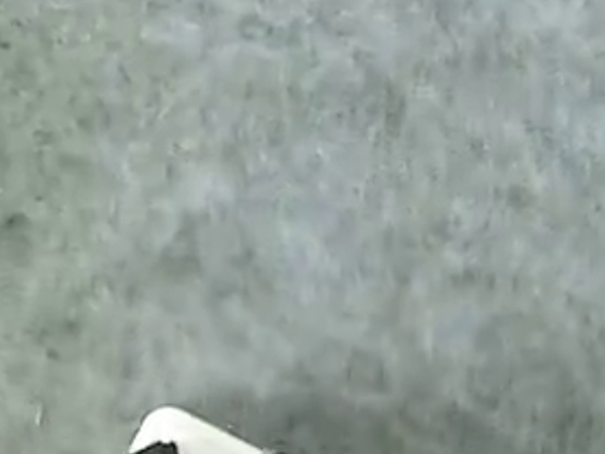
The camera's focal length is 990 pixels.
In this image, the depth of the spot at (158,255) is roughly 17.7 cm.
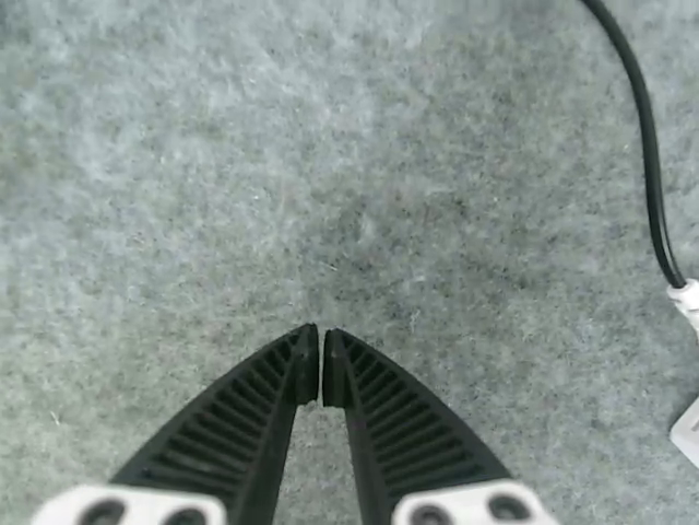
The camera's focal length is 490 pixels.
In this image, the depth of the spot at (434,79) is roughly 14.3 cm.
